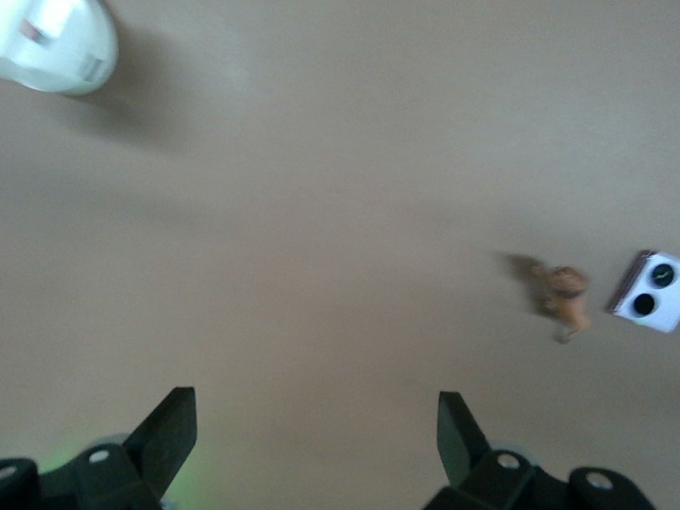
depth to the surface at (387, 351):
21.3 in
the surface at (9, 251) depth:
20.4 in
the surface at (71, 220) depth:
19.8 in
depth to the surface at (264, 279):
20.4 in
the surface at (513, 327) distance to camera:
20.7 in
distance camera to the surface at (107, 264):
20.4 in
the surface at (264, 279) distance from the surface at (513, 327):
12.7 in
